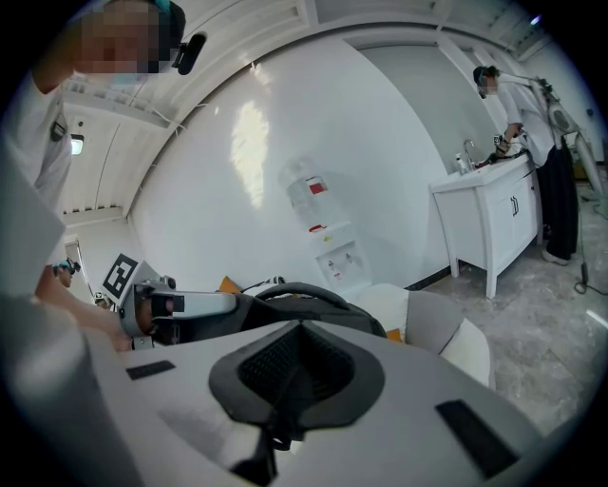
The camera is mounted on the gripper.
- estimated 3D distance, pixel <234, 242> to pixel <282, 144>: 37.5 inches
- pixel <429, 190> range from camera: 33.7 inches
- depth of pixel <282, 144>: 39.2 inches
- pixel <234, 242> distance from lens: 50.1 inches
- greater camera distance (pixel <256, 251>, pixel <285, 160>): pixel <256, 251>
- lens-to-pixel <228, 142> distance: 42.0 inches
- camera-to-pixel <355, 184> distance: 38.1 inches
